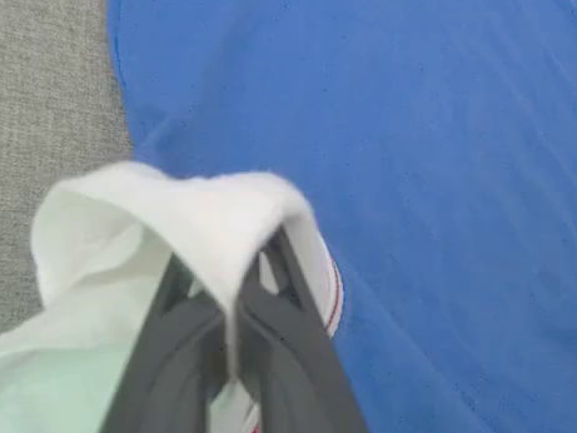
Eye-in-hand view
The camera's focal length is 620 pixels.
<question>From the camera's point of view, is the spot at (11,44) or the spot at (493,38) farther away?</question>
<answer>The spot at (493,38)</answer>
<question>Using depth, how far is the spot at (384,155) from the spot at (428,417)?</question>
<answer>Around 10.3 cm</answer>
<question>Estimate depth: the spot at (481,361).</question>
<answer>Around 27.5 cm</answer>
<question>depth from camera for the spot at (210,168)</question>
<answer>Around 22.3 cm</answer>
